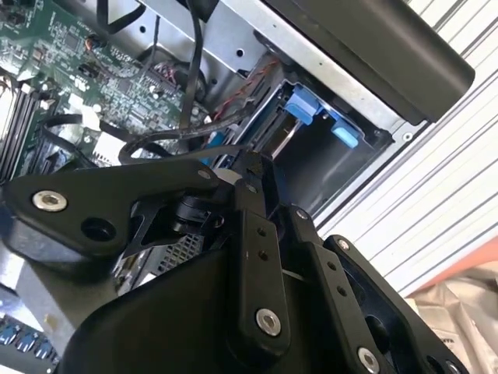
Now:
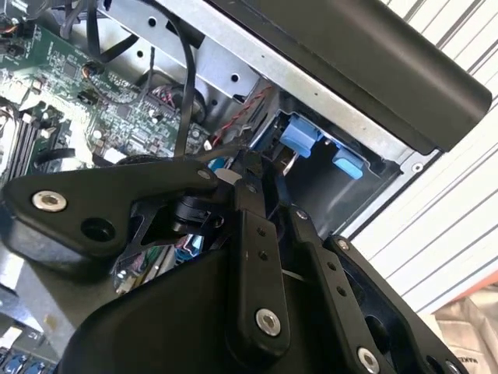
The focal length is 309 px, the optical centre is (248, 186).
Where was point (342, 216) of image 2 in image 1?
[336, 185]
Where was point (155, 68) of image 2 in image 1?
[157, 44]
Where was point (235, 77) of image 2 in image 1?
[240, 52]
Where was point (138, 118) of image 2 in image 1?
[139, 93]
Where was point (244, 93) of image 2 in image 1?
[248, 68]
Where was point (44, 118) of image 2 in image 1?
[43, 89]
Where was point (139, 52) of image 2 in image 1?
[142, 28]
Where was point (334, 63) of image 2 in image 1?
[338, 35]
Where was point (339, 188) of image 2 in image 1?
[335, 160]
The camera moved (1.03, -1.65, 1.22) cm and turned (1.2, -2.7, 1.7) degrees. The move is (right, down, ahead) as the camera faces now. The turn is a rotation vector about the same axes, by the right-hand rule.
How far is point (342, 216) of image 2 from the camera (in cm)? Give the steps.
In image 1: (336, 185)
Lens distortion: small
Without the rotation = (336, 185) rotated by (-1.2, 2.7, -1.7) degrees = (352, 189)
Disparity in y = 189 - 216 = -27 px
Pixels from centre = 189 - 186 = 3 px
Depth = (focal length * move down - pixels from centre * move ahead) / disparity = (309 * (-1.65) - 3 * 1.22) / (-27) = (-509.85 - 3.66) / (-27) = -513.51 / (-27) = 19.0 cm
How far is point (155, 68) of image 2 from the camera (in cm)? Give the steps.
In image 1: (157, 44)
Lens distortion: small
Without the rotation = (157, 44) rotated by (-1.2, 2.7, -1.7) degrees = (169, 56)
Disparity in x = 169 - 155 = 14 px
Pixels from centre = 169 - 248 = -79 px
Depth = (focal length * move right - pixels from centre * move ahead) / disparity = (309 * 1.03 - (-79) * 1.22) / 14 = (318.27 - (-96.38)) / 14 = 414.65 / 14 = 29.6 cm
